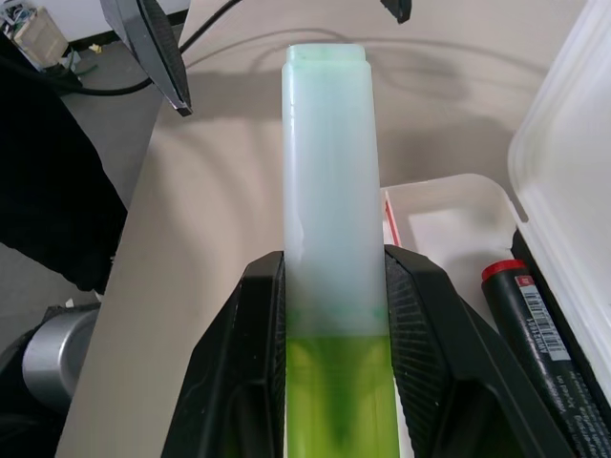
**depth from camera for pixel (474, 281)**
154 mm.

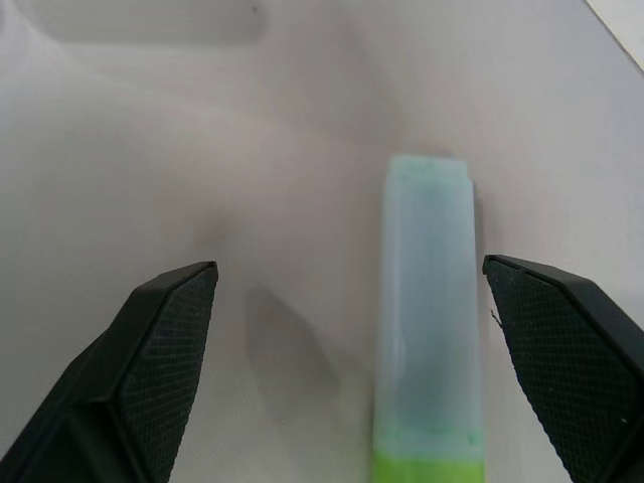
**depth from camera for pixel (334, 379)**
102 mm.

